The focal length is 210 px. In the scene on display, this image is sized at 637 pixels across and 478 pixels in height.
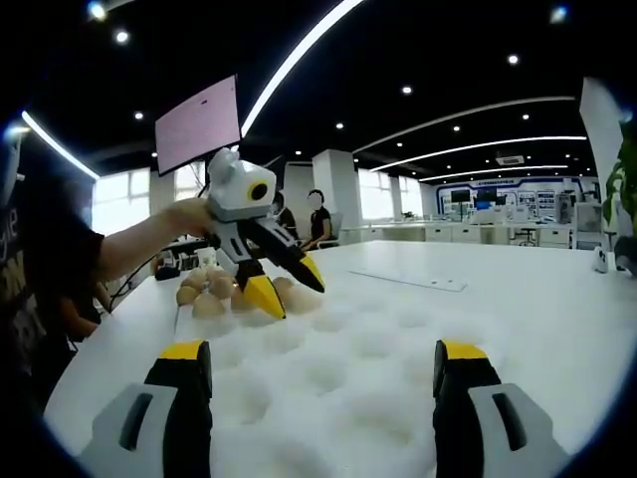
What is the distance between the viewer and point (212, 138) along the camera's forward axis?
2.556 feet

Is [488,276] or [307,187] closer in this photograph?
[488,276]

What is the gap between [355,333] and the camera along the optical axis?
0.551 ft

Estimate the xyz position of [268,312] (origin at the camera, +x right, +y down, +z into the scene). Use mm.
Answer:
(-53, 65, 200)

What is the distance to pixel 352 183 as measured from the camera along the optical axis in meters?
4.748

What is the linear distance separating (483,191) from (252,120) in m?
5.402

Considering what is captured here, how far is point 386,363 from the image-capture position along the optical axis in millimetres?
118

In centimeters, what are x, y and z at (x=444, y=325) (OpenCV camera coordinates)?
(10.8, 6.8, 15.2)

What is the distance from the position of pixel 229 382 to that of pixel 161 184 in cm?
537.6

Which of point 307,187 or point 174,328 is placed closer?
point 174,328

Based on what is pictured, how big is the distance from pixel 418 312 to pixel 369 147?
5.295 m

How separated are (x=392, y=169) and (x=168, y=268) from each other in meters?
6.467

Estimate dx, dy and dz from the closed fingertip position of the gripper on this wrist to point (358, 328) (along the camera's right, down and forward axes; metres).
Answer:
(0.022, 0.017, 0.048)

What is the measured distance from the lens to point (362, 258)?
0.702 m

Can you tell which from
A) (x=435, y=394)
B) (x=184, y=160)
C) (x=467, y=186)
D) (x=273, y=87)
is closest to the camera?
(x=435, y=394)

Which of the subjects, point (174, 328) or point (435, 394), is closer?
point (435, 394)

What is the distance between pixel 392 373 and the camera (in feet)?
0.348

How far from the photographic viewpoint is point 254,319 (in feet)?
0.672

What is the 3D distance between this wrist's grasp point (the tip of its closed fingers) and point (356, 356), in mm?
27

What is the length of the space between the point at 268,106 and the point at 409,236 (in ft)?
10.214

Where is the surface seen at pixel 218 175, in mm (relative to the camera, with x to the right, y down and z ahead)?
(-121, -84, 217)

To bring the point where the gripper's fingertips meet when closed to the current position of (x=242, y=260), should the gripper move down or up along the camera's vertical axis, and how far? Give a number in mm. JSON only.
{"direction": "up", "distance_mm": 41}

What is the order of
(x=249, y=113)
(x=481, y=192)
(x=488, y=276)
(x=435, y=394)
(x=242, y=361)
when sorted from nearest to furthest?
(x=435, y=394)
(x=242, y=361)
(x=488, y=276)
(x=249, y=113)
(x=481, y=192)

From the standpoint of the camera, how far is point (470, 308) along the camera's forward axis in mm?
221

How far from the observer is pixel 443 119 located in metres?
2.922

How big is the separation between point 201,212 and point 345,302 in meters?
0.217

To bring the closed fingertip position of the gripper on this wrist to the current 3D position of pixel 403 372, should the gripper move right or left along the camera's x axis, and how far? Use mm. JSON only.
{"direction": "right", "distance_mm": 39}
